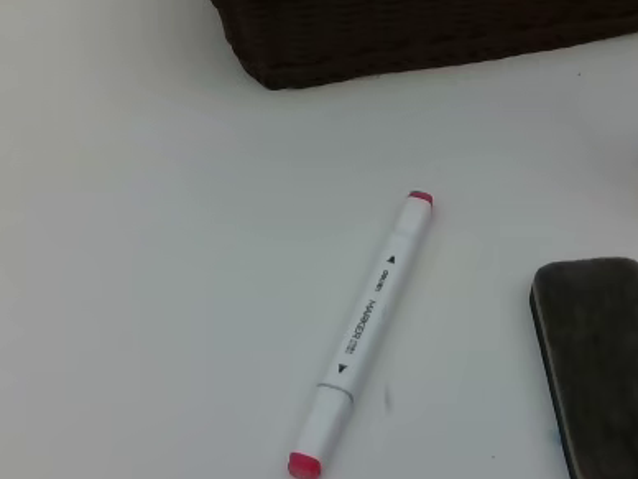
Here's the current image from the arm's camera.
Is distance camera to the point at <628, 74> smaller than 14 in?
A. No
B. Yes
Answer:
A. No
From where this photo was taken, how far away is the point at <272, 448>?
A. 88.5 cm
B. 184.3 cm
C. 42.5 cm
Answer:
C. 42.5 cm
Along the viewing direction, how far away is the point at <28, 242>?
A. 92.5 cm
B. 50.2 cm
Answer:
B. 50.2 cm
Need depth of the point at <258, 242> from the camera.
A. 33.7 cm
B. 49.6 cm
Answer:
B. 49.6 cm
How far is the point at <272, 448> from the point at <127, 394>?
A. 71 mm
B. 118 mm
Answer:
A. 71 mm
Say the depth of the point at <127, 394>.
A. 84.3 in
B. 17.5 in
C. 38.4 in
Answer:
B. 17.5 in
